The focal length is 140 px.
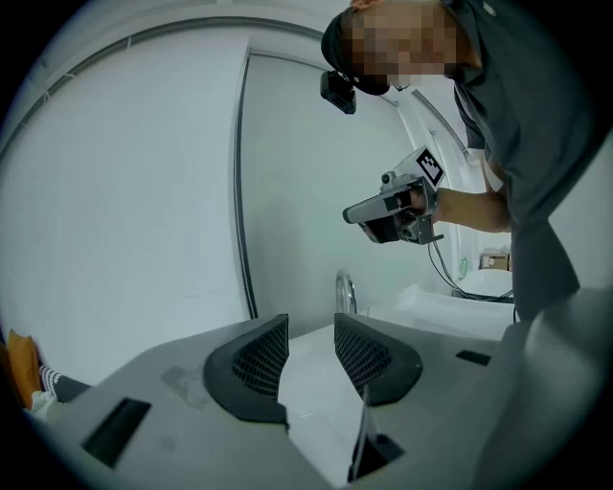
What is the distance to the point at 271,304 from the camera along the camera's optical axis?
1.892 ft

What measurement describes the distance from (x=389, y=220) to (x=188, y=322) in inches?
21.38

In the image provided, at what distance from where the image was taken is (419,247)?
3.022 feet

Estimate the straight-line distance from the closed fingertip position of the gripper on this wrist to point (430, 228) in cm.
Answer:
20.7

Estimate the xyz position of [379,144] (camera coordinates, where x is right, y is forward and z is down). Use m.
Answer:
(0.493, 0.825, -0.701)

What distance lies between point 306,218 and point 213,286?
0.45 m

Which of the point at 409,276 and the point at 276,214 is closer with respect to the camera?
the point at 276,214

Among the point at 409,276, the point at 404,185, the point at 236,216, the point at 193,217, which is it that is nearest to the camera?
the point at 404,185

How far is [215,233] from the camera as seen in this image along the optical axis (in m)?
0.35

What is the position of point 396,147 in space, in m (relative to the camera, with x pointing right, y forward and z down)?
(0.673, 0.890, -0.757)

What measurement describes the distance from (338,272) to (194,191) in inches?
25.26

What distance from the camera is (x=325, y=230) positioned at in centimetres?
66.7

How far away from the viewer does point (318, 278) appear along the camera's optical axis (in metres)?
0.65

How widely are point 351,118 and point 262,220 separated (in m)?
0.90

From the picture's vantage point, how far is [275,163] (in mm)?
587

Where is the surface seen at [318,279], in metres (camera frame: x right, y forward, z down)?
(0.045, 0.651, 0.157)

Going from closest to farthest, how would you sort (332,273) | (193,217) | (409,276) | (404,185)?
(404,185), (193,217), (332,273), (409,276)

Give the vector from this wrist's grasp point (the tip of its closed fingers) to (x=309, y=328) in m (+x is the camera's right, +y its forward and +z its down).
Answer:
(-0.003, 0.525, 0.344)

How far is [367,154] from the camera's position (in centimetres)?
77.8

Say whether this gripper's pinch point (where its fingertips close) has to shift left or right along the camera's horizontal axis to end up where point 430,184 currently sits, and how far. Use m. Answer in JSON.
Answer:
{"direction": "right", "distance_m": 0.161}

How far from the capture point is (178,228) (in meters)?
0.31

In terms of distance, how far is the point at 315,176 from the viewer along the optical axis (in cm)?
65.4

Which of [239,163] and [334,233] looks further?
[334,233]

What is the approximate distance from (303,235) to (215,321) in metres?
0.46

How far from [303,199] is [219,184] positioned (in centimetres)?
36.1

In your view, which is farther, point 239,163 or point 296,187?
point 296,187

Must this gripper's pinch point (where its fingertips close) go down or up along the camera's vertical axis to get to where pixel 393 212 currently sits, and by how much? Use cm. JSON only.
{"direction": "up", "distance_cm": 9.8}
